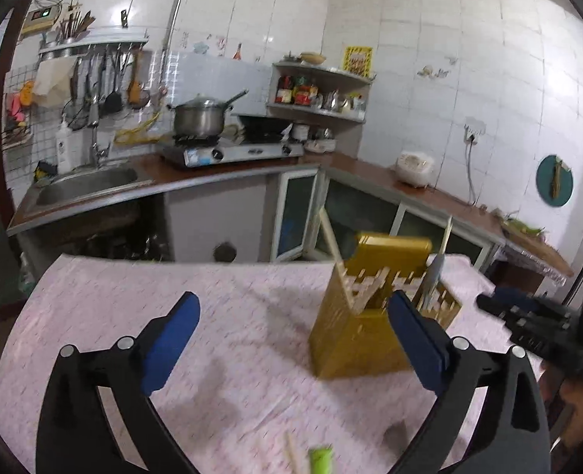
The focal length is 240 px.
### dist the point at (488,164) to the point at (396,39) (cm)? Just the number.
114

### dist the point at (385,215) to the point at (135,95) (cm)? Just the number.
144

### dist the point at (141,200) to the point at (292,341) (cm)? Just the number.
82

